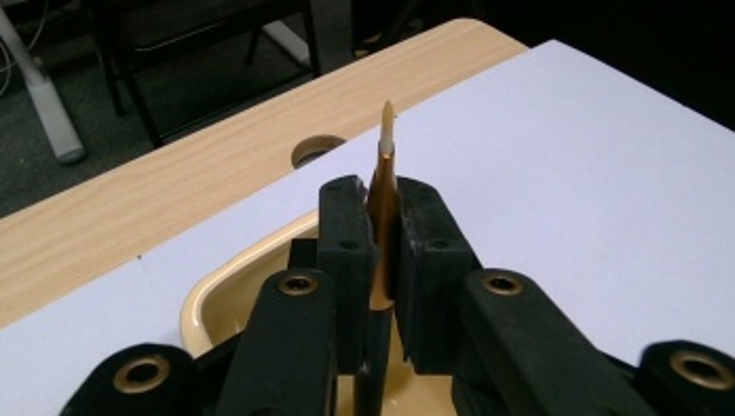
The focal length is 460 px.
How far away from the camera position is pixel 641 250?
283mm

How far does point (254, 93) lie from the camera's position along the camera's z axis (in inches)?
52.60

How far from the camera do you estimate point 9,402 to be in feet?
0.674

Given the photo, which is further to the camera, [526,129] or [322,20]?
[322,20]

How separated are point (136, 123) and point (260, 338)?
1.366 m

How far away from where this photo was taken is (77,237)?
0.953 ft

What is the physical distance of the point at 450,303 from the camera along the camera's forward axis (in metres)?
0.083

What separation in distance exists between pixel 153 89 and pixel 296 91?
1124 millimetres

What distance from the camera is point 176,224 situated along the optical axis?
0.986 ft

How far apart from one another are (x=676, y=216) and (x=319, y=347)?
0.317 m

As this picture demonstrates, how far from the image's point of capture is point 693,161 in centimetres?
33.1

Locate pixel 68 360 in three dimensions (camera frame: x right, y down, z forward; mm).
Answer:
(-151, 77, 220)

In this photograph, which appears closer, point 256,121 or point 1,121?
point 256,121

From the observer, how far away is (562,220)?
0.967 feet

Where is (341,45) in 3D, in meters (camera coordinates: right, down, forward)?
(-0.089, -0.535, 1.508)

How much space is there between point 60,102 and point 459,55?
1.255m

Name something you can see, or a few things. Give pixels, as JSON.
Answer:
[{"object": "thin brown pencil-like stick", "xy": [385, 163]}]

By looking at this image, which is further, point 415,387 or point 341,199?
point 415,387
